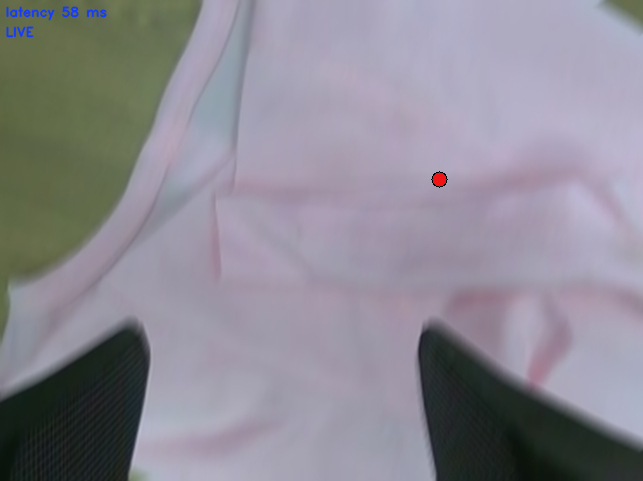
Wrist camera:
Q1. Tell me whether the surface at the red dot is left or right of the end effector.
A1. right

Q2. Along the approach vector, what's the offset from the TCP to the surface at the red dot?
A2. ~11.5 cm

